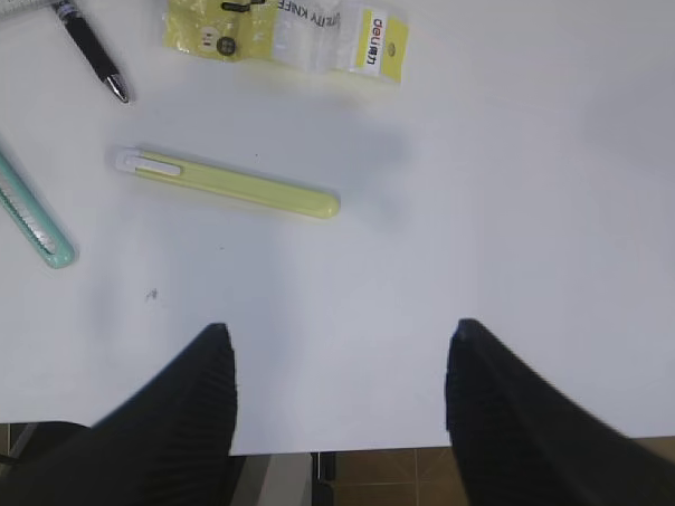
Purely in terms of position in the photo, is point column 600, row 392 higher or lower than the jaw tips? Lower
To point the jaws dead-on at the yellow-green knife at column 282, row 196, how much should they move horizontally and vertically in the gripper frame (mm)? Left 29 millimetres and down 44 millimetres
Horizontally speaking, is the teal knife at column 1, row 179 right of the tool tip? No
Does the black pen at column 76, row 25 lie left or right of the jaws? Left
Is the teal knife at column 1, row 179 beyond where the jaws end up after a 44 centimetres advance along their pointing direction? No
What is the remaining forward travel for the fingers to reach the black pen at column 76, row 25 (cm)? Around 23.8 centimetres
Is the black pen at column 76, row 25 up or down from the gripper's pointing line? Up
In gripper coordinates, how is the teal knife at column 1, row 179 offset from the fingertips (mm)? Left 188 millimetres, down 35 millimetres and forward 204 millimetres
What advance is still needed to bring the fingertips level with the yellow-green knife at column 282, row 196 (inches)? Around 7.8 inches
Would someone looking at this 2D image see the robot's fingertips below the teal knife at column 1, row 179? Yes
